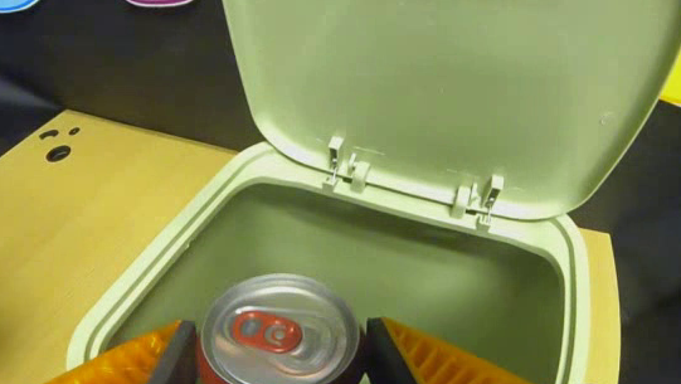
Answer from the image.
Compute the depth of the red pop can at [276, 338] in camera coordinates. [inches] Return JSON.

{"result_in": 5.1}

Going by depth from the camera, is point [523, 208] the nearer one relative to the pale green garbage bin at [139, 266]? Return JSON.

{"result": false}

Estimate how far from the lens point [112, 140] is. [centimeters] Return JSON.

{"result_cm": 66.3}

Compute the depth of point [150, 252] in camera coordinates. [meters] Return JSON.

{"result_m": 0.167}

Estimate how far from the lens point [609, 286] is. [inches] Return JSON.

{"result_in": 17.9}

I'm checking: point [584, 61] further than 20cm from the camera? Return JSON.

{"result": false}

